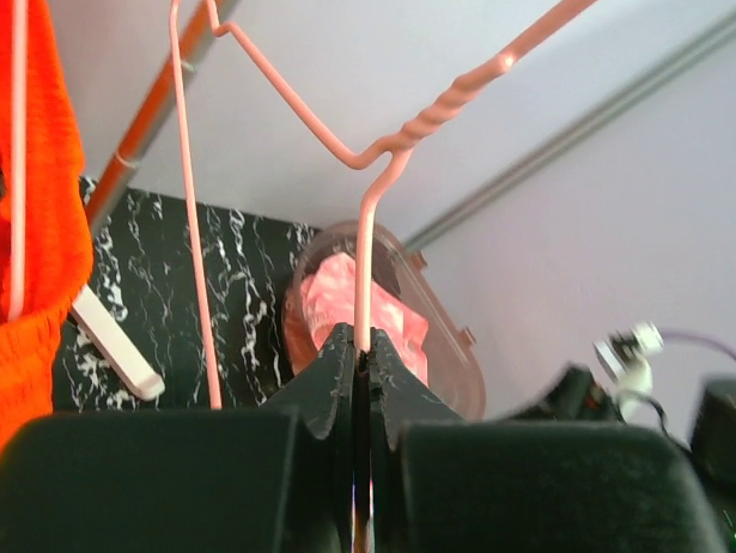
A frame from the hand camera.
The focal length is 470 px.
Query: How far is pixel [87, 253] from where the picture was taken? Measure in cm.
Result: 23.3 cm
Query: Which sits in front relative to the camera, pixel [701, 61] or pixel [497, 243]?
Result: pixel [701, 61]
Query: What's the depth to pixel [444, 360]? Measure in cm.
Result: 91.3 cm
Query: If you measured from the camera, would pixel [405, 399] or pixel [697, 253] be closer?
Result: pixel [405, 399]
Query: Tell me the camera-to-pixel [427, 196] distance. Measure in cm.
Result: 93.9 cm
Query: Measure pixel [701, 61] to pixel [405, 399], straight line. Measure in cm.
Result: 87.2 cm
